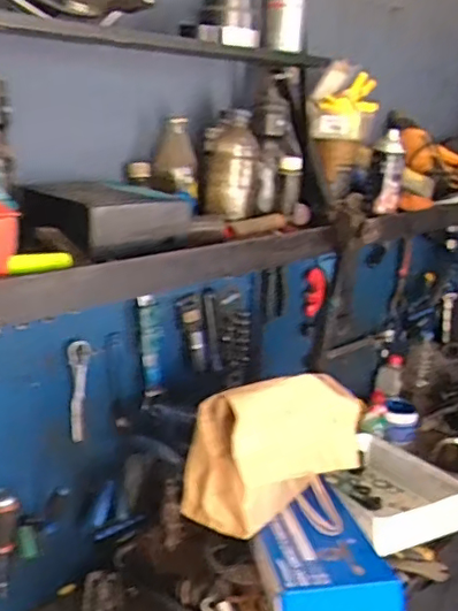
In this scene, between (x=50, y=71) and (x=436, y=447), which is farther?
(x=436, y=447)

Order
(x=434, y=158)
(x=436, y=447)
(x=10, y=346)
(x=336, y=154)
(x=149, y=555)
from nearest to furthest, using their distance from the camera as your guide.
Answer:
(x=10, y=346) → (x=149, y=555) → (x=336, y=154) → (x=434, y=158) → (x=436, y=447)

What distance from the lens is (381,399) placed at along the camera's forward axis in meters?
1.60

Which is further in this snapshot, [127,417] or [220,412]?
[127,417]

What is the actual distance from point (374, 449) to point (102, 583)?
696mm

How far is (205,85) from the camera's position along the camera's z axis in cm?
113.1

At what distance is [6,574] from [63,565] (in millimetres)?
103

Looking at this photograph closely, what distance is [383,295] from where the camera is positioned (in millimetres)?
1753

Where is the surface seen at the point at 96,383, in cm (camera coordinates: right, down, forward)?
(-21.4, 12.6, 105.0)

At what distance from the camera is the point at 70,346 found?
1.00 m

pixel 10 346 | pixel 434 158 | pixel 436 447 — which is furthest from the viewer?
pixel 436 447

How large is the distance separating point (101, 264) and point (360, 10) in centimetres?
95.3

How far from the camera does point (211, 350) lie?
122.6 centimetres

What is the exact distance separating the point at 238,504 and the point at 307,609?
0.558ft

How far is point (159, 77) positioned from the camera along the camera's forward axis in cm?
103.5

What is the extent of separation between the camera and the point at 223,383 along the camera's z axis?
127.4 centimetres

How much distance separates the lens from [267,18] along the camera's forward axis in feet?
3.48

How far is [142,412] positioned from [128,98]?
51.3 cm

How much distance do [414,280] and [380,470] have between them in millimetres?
553

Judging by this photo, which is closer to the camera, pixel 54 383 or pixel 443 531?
pixel 54 383

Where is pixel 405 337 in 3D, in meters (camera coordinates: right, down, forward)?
(0.498, 0.092, 1.849)

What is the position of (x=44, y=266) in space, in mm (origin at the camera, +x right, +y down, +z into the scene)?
(-211, -44, 747)

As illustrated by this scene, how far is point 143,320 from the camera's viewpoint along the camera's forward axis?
108.3cm
